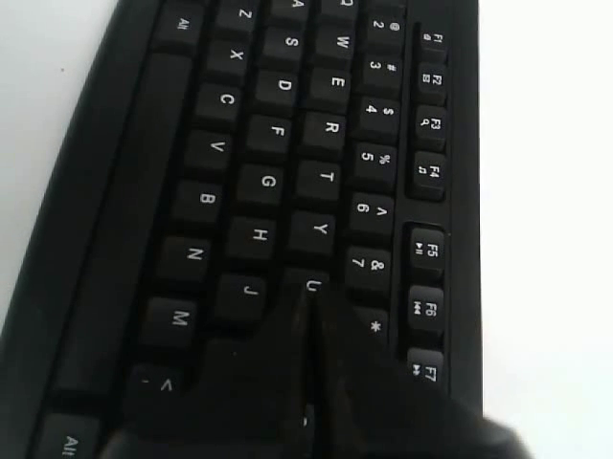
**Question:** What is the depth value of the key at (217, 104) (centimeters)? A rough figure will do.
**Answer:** 16 cm

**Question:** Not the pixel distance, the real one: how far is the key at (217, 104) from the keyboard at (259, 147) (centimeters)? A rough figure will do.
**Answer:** 2 cm

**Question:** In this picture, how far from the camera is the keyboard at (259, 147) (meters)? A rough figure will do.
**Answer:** 0.16 m

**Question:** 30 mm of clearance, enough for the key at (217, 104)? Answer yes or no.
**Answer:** yes

